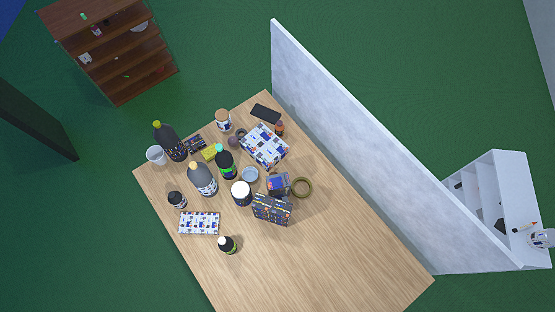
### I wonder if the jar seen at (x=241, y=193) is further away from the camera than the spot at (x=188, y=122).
No

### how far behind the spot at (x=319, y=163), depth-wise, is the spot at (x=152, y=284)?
0.42 m

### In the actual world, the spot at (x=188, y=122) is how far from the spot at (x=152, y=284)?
1.17 m

